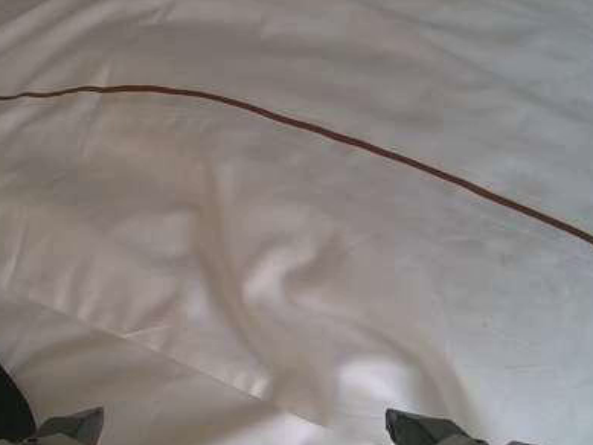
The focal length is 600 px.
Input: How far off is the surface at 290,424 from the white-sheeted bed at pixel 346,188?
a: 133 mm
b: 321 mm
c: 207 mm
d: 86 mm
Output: a
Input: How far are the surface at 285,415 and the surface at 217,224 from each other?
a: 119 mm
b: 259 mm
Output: a
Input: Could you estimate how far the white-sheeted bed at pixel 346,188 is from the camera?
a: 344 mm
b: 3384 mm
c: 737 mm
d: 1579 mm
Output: a
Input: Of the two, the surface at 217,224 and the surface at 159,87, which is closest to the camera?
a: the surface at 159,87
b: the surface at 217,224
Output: b
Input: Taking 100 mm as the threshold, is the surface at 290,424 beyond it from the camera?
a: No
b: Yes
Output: b
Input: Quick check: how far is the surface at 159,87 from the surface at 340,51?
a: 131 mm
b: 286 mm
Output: a
